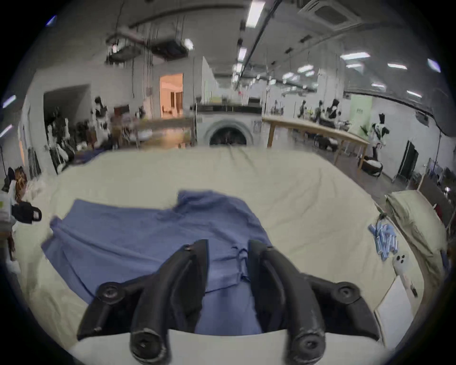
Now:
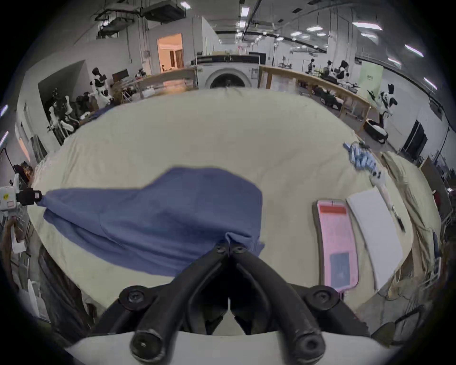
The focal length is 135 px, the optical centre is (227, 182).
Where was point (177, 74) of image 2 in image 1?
[176, 121]
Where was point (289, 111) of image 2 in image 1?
[309, 188]
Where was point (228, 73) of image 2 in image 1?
[229, 125]
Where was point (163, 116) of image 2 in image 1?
[155, 197]
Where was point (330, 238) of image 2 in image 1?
out of view
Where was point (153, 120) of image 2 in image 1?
[141, 201]
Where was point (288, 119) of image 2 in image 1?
[314, 207]
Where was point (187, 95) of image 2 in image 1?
[185, 156]
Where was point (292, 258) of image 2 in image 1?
out of view
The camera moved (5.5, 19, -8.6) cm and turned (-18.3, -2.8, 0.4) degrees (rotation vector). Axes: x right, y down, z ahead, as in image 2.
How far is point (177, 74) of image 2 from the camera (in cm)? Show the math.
Match in image 1: (176, 121)
Lens distortion: too large to triangulate
Depth ≈ 106.6 cm
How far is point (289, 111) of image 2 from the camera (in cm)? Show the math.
Match in image 1: (309, 188)
Lens distortion: too large to triangulate
Depth ≈ 49.1 cm
